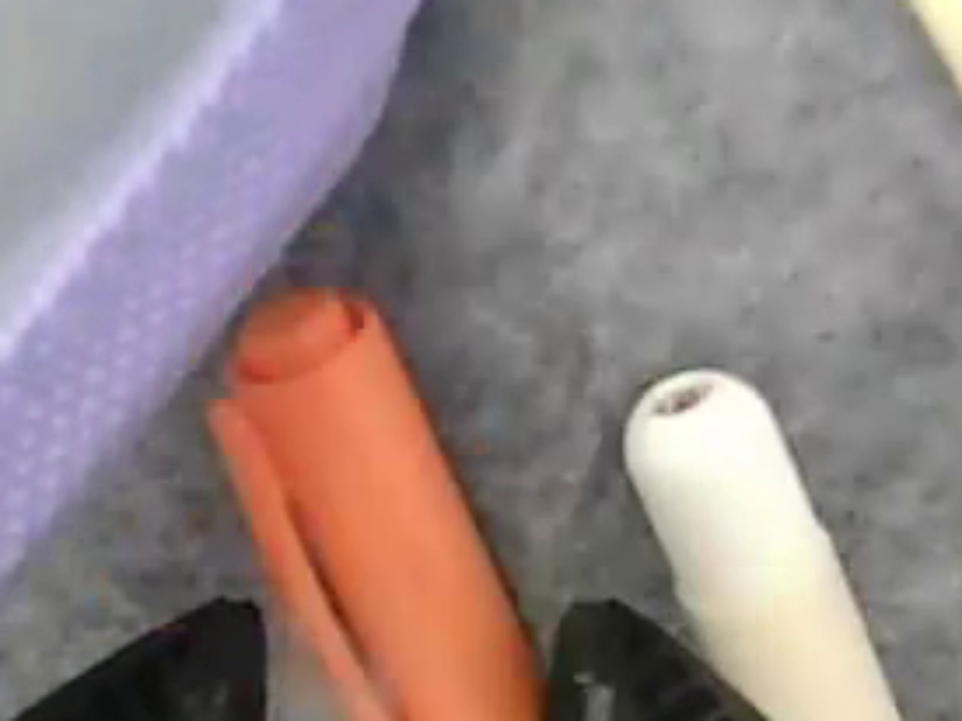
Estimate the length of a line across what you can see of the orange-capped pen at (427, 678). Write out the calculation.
True size ~ 1.6 cm
Edges: (347, 716), (525, 634)
Apparent size = sqrt((525 - 347)**2 + (716 - 634)**2) = 196 px
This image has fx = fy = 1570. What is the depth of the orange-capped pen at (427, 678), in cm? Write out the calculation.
Depth = focal length * true size / apparent size = 1570 * 1.6 / 196 = 12.8 cm
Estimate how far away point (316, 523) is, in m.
0.121
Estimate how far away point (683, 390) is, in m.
0.116
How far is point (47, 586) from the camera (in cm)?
13.0
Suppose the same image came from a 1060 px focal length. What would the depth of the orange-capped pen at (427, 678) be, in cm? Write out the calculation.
Depth = focal length * true size / apparent size = 1060 * 1.6 / 196 = 8.7 cm
